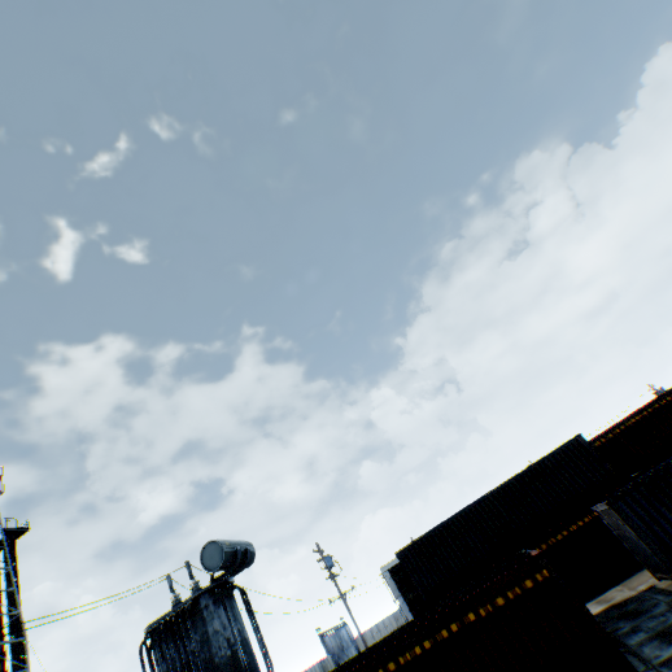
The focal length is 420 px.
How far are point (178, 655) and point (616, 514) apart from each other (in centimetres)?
1487

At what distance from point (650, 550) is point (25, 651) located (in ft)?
143

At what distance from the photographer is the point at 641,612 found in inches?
530

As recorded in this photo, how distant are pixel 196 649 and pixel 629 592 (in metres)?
16.4

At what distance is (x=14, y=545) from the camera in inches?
1394

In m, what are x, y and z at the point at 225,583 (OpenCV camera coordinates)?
(-3.23, 7.10, 11.25)

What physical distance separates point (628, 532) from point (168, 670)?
1568 centimetres

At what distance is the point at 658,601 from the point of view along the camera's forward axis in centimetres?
1361

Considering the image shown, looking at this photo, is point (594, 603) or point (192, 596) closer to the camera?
point (192, 596)

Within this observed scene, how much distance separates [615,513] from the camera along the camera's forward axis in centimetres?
1500

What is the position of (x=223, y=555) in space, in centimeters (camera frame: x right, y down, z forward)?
(-313, 605, 1080)

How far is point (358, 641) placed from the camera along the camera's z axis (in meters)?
65.9

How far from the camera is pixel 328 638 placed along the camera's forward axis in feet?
187

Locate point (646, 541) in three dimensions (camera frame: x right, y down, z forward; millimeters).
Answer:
(10403, 7039, 14399)

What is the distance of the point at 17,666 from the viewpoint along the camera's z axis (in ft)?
97.0

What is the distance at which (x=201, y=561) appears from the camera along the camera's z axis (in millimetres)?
10945

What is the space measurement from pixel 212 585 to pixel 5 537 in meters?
37.4

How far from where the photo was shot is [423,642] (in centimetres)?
1128

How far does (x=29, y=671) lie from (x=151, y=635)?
31901mm
